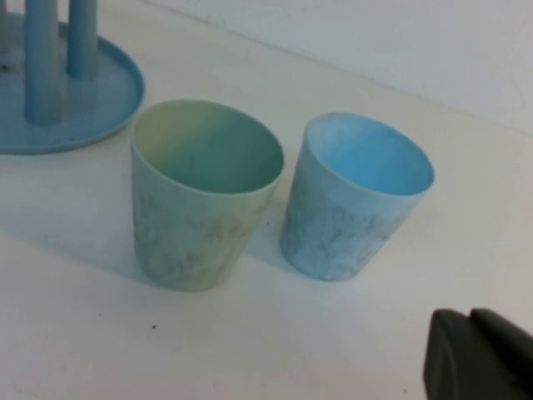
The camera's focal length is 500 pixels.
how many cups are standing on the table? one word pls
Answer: two
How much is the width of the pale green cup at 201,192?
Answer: Around 2.7 inches
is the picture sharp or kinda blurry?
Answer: a bit blurry
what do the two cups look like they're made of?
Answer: probably plastic
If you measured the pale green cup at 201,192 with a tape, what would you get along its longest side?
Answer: Around 4.2 inches
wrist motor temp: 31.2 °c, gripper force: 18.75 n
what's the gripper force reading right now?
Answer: 18.75 n
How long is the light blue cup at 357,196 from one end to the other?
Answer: Around 4.1 inches
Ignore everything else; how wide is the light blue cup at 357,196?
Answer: Around 2.7 inches
